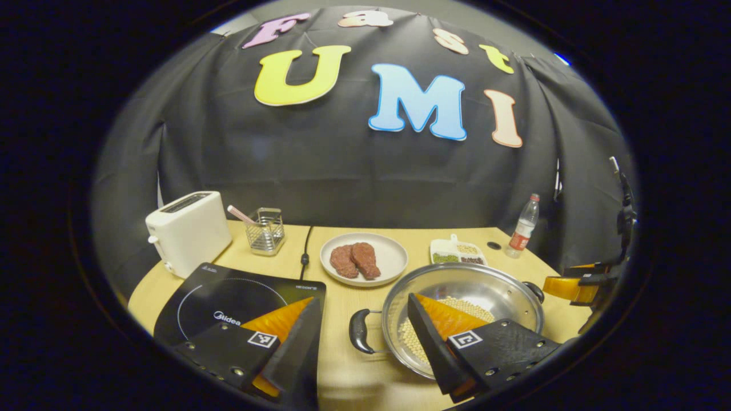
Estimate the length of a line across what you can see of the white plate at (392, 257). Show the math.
Actual span: about 21.4 cm
Edge pixels: (320, 259), (408, 259)
Span in pixels = 408 - 320 = 88 px
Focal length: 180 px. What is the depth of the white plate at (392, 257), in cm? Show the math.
Distance = focal length * actual span / span in pixels = 180 * 21.4 / 88 = 43.8 cm
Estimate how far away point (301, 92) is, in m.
0.471
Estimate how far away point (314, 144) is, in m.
0.548
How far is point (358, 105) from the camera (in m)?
0.514
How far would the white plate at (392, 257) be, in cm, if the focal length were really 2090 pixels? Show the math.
Distance = focal length * actual span / span in pixels = 2090 * 21.4 / 88 = 508.2 cm
